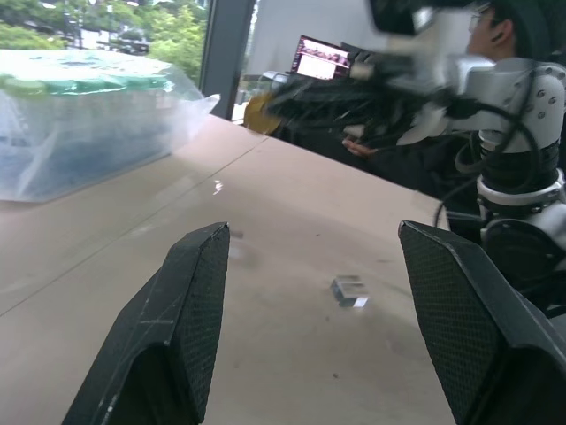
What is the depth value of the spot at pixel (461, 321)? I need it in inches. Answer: 3 inches.
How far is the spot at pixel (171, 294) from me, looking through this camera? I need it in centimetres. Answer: Approximately 6 centimetres.
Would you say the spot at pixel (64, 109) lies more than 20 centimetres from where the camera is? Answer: yes
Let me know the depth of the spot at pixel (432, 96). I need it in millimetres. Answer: Its depth is about 230 millimetres.
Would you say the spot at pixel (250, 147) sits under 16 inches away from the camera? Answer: no
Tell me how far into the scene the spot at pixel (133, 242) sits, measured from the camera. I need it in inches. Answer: 14 inches, roughly.
